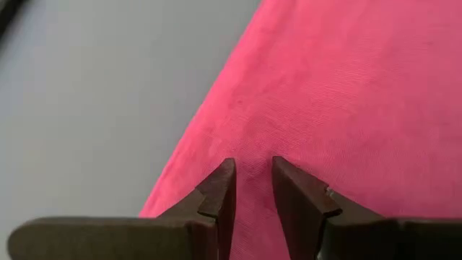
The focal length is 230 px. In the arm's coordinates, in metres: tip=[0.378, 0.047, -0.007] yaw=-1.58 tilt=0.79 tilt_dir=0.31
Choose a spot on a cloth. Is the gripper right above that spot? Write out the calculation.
Cloth: pixel (334, 96)
Where the gripper would land: (257, 175)
Gap right in the picture ~ 0.041 m
Gap up in the picture ~ 0.035 m
Picture right, in the arm's axes = (cos(yaw), sin(yaw)) = (cos(-1.58), sin(-1.58)) = (-0.009, -1.000)
Picture up, in the arm's axes = (-sin(yaw), cos(yaw)) = (1.000, -0.009)
Move = gap right * picture right + gap up * picture up = 0.041 * (-0.009, -1.000) + 0.035 * (1.000, -0.009) = (0.035, -0.041) m
Target = tip + move = (0.378, 0.047) + (0.035, -0.041) = (0.413, 0.006) m
Length of the move = sqrt(0.035**2 + (-0.041)**2) = 0.054 m
Lined up (within 0.02 m)? 0.054 >= 0.02, so no
